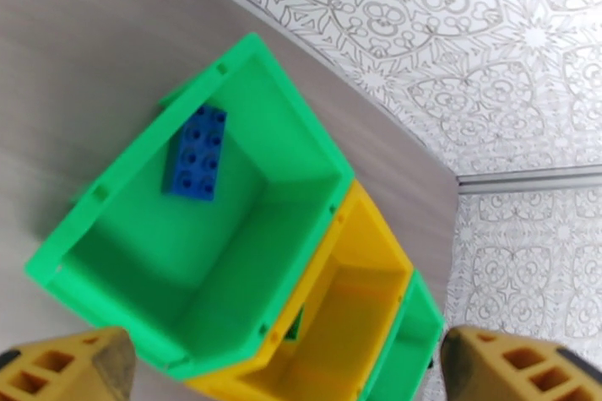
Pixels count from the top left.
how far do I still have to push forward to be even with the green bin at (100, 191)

Approx. 0.059 metres.

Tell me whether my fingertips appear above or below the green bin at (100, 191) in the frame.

Below.

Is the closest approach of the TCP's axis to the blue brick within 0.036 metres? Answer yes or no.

No

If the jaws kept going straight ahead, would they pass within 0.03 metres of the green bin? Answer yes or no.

No

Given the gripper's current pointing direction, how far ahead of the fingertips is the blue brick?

Approximately 0.152 metres.

